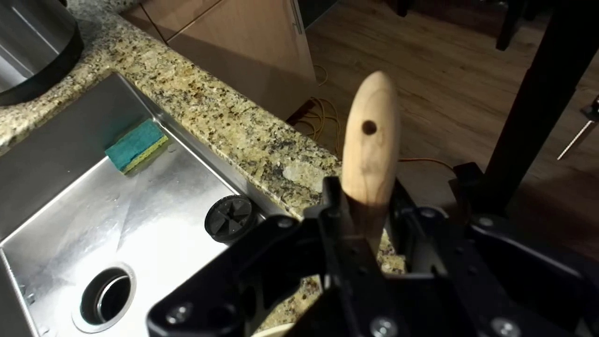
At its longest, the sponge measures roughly 11.3 centimeters.
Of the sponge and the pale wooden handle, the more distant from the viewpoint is the sponge.
